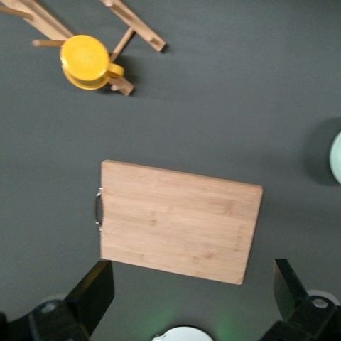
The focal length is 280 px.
Measured from the camera, the wooden cutting board at 177,221 is 58.8 cm away.
Horizontally, the wooden cutting board at 177,221 is offset from the gripper to the left.
